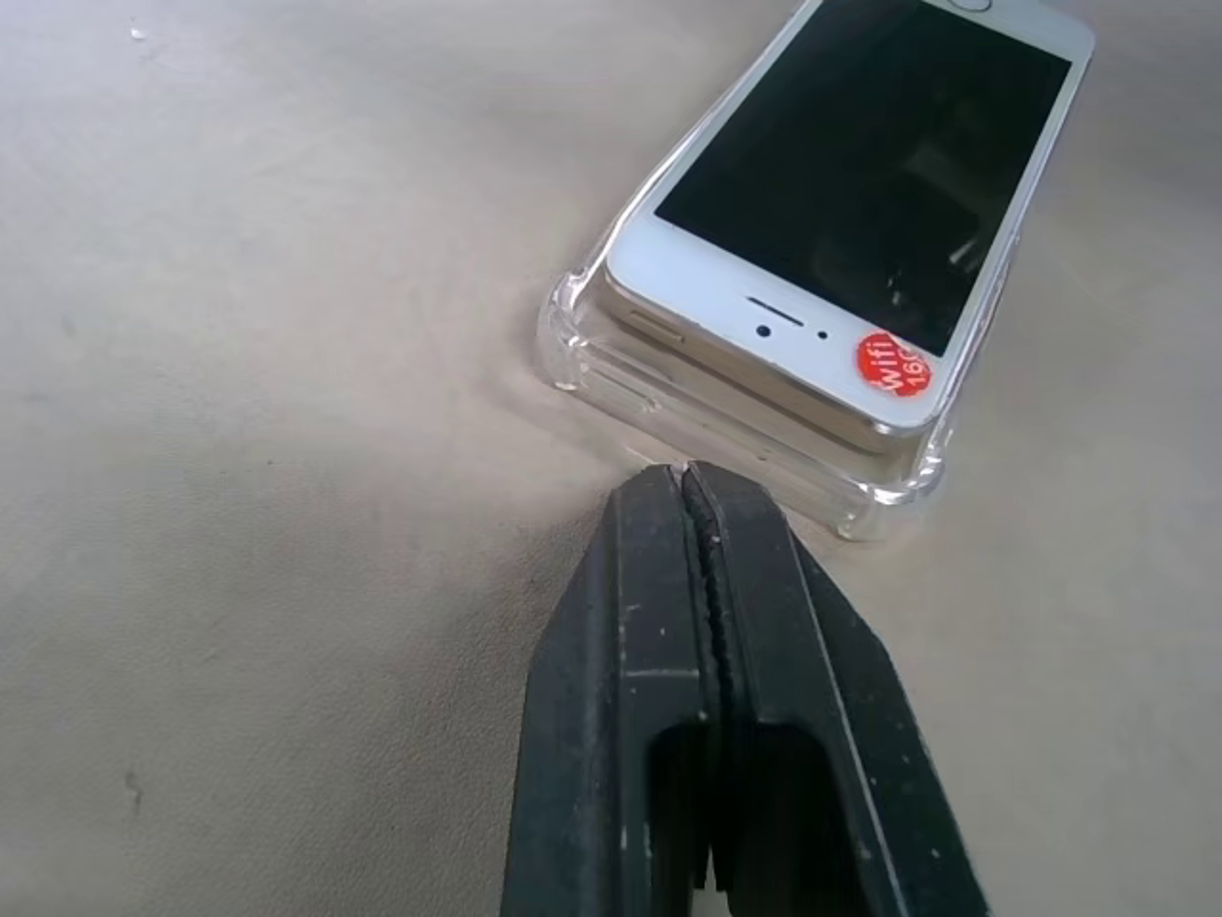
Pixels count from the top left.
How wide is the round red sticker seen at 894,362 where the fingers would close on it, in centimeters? Approximately 1.1 cm.
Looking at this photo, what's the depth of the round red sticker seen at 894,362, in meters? Approximately 0.109 m.
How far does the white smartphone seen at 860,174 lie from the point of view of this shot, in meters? Approximately 0.128 m.
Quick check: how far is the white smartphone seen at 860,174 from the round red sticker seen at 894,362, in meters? Approximately 0.039 m.
